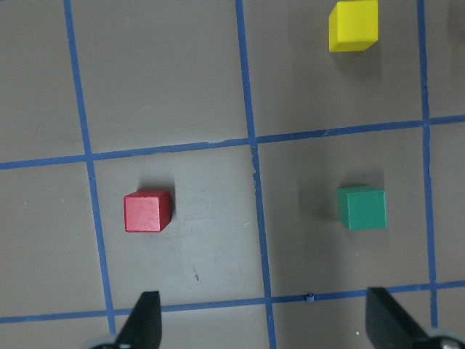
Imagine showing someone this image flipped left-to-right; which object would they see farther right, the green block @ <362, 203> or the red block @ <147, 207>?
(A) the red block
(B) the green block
A
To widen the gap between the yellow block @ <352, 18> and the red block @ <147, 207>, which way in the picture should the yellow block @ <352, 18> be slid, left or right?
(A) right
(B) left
A
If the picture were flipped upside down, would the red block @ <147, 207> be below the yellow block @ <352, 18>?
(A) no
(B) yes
A
